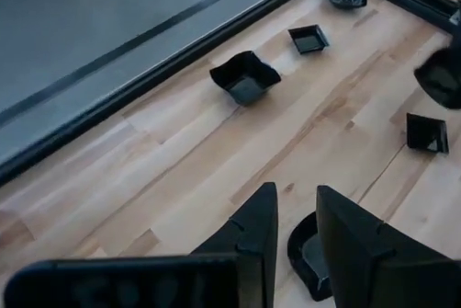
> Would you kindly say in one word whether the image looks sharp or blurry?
Blurry
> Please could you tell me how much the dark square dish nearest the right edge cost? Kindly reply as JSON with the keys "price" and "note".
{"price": null, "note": "The price cannot be determined from the photo."}
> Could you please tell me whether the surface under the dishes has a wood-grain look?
Yes, it does.
> Jaw opening for the small square plate at 427,131?
Measured across, the small square plate at 427,131 comes to 2.4 inches.
